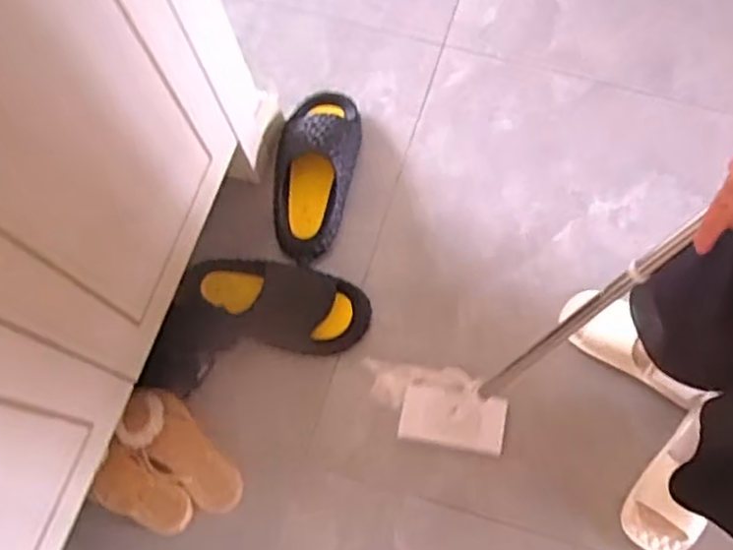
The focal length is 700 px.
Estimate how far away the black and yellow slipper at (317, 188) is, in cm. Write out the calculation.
Edge pixels: (334, 92), (291, 260)
Physical span across the view ≈ 29.8 cm
Apparent span = √((334 − 291)² + (260 − 92)²) = 173 px
Depth = focal length × physical span / apparent span = 700 × 29.8 / 173 = 120.6 cm
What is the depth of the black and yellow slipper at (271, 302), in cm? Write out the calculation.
Edge pixels: (190, 280), (370, 323)
Physical span across the view ≈ 29.3 cm
Apparent span = √((370 − 190)² + (323 − 280)²) = 185 px
Depth = focal length × physical span / apparent span = 700 × 29.3 / 185 = 110.9 cm
